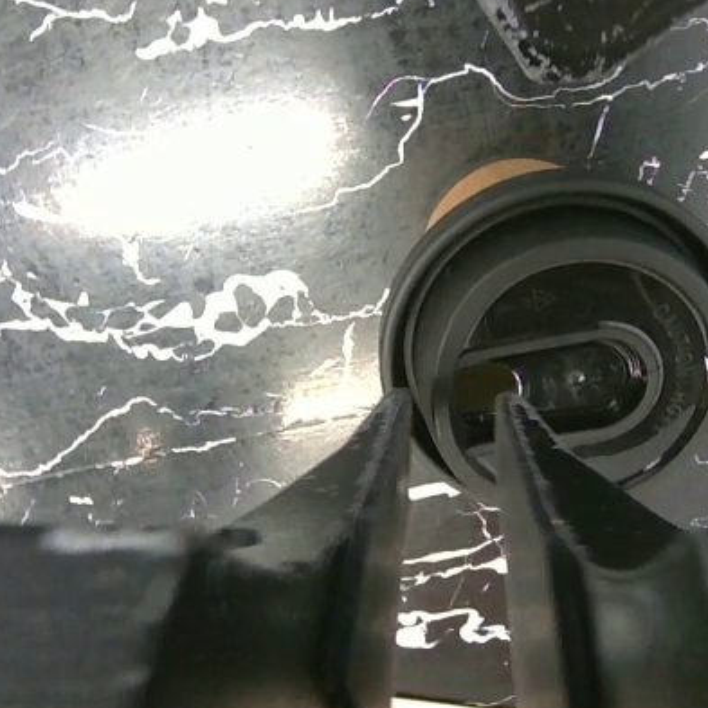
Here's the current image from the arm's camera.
Measured at the fingertips, my distance to the black plastic lid at 571,343 is 3 cm.
